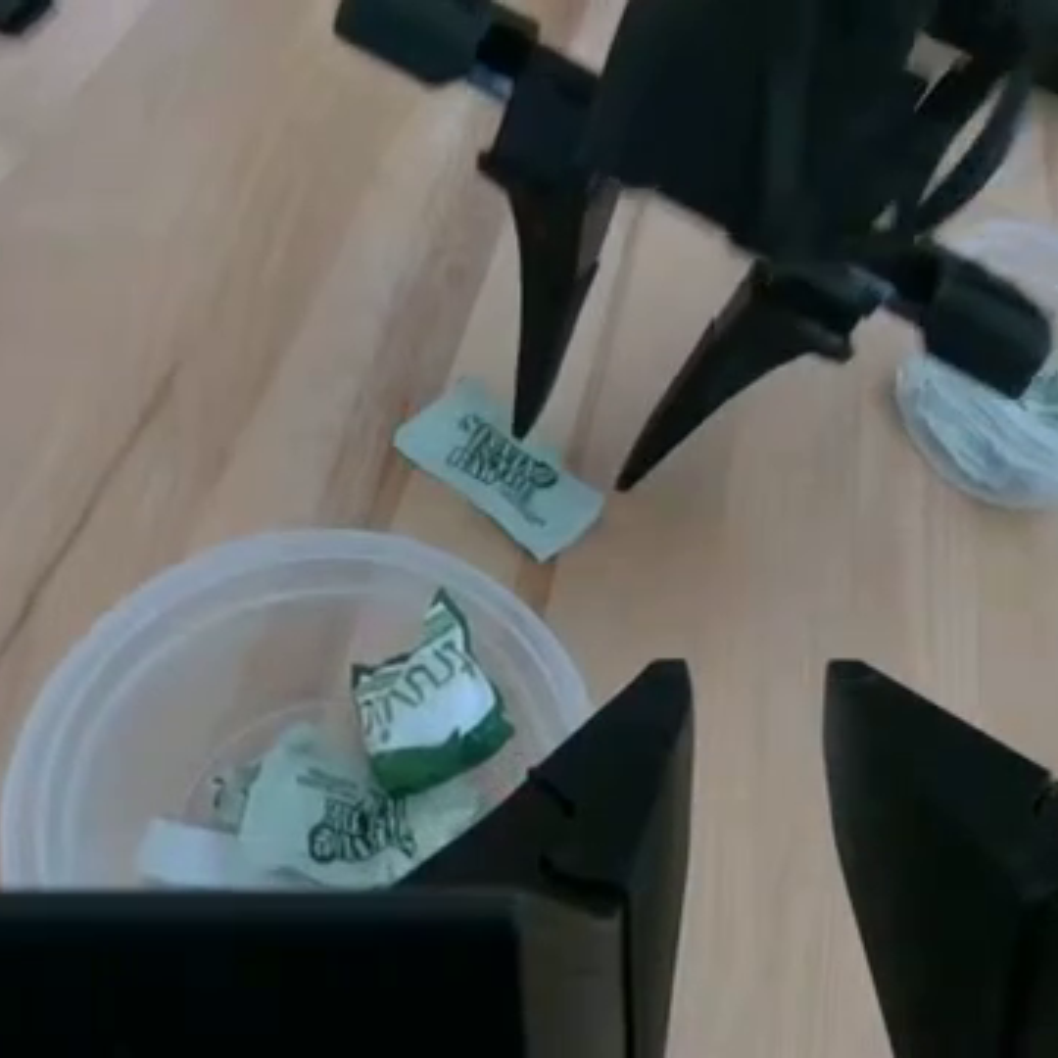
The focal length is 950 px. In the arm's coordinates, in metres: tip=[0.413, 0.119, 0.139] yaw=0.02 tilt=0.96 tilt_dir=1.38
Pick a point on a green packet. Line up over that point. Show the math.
Green packet: at (436, 730)
Where the gripper would land: (526, 926)
Gap right in the picture: about -0.029 m
Gap up in the picture: about 0.034 m
Picture right, in the arm's axes = (cos(yaw), sin(yaw)) = (cos(0.02), sin(0.02)) = (1.000, 0.020)
Picture up, in the arm's axes = (-sin(yaw), cos(yaw)) = (-0.020, 1.000)
Move = gap right * picture right + gap up * picture up = -0.029 * (1.000, 0.020) + 0.034 * (-0.020, 1.000) = (-0.030, 0.033) m
Target = tip + move = (0.413, 0.119) + (-0.030, 0.033) = (0.383, 0.152) m
Length of the move = sqrt((-0.030)^2 + 0.033^2) = 0.045 m
Lined up to begin with (within 0.02 m)? 0.045 >= 0.02, so no
